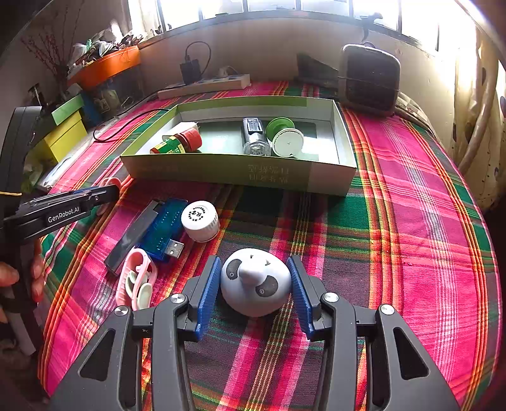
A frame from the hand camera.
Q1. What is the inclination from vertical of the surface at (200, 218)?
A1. 89°.

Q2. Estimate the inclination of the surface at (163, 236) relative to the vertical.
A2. 88°.

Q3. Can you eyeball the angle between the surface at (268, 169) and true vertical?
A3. 2°.

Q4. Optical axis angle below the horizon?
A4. 49°.

